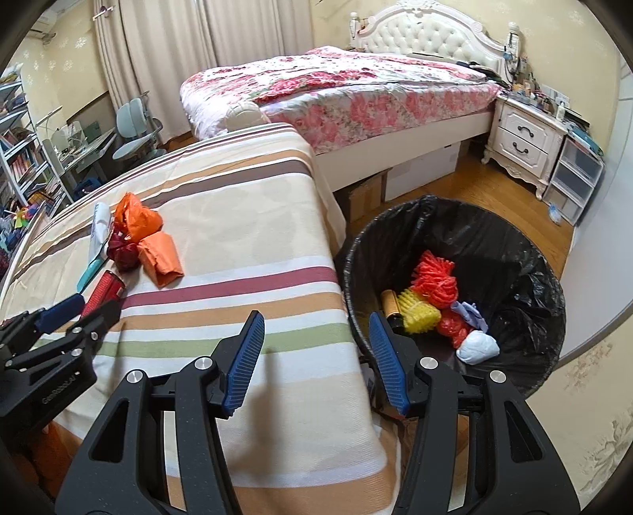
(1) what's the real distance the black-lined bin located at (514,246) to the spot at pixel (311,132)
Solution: Around 59.8cm, point to point.
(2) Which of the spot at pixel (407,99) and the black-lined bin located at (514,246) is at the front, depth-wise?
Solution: The black-lined bin located at (514,246) is closest.
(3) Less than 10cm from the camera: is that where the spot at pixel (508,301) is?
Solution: no
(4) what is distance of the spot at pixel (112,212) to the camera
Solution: 24.9cm.
